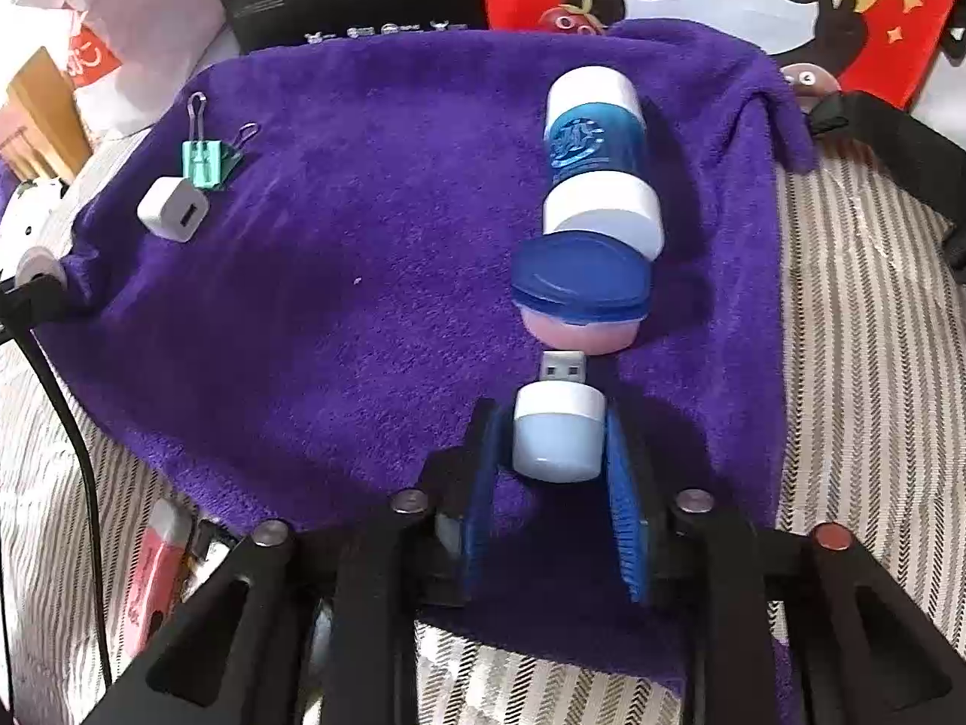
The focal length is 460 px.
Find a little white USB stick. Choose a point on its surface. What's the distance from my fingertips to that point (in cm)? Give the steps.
Where the fingertips would meet: at (556, 422), depth ≈ 12.9 cm
Little white USB stick: at (557, 410), depth ≈ 10.9 cm
Ahead = object depth − fingertip depth = 10.9 − 12.9 = -2.0 cm
Right of the fingertips ≈ 0.0 cm
Down from the fingertips ≈ -0.9 cm
Distance = √(ahead² + right² + down²) = √((-2.0)² + 0.0² + (-0.9)²) = 2.2 cm
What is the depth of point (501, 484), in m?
0.120
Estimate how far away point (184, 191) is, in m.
0.173
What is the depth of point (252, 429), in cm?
13.1
